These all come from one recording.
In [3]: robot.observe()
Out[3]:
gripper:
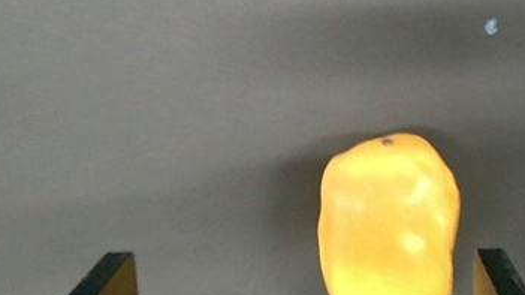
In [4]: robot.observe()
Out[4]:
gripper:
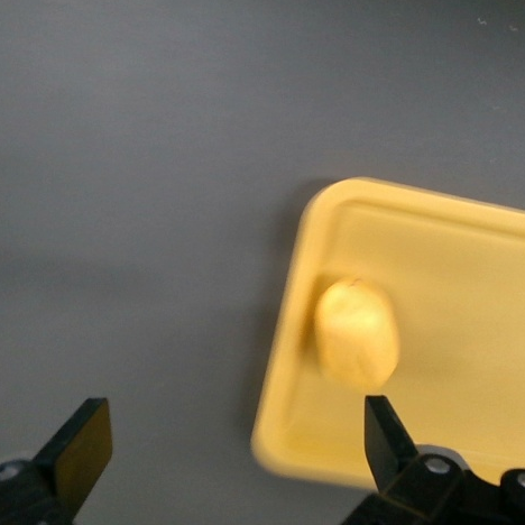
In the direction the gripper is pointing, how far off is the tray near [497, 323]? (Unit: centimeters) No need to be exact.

20

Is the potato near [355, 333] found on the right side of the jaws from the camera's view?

Yes

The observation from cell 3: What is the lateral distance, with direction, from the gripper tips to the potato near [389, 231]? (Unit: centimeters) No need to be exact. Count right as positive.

3

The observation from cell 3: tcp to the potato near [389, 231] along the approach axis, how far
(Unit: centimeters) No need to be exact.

7

